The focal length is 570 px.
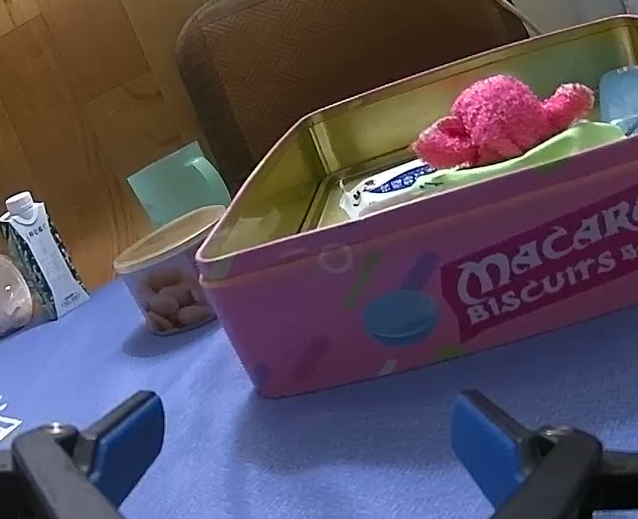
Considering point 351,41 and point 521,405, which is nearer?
point 521,405

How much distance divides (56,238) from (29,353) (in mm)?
148

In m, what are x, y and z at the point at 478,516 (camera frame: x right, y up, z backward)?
(0.047, -0.076, -0.155)

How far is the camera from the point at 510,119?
267mm

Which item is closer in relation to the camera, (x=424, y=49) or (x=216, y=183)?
(x=216, y=183)

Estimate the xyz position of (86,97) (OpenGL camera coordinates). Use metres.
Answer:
(-0.261, 0.183, -0.599)

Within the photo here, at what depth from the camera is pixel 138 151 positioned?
24.64 inches

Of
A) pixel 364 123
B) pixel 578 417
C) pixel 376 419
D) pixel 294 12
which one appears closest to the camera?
pixel 578 417

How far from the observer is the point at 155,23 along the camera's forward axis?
0.583 metres

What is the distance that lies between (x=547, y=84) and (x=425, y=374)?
34.5 cm

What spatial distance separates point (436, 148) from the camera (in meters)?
0.284

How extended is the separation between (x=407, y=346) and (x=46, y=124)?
1.787 ft

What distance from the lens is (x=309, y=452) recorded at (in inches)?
8.25

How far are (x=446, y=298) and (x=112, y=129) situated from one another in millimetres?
513

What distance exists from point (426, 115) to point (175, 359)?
0.302 m

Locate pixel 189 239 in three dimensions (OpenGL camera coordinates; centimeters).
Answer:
(-7.9, 1.2, -34.6)

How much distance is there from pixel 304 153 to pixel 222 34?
0.207 meters

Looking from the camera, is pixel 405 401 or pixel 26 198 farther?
pixel 26 198

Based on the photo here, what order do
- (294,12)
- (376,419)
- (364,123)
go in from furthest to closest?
1. (294,12)
2. (364,123)
3. (376,419)

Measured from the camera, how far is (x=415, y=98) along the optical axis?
48.3cm

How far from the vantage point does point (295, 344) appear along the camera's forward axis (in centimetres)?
23.5

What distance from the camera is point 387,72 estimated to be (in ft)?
1.956

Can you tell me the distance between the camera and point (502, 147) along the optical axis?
26.7 cm
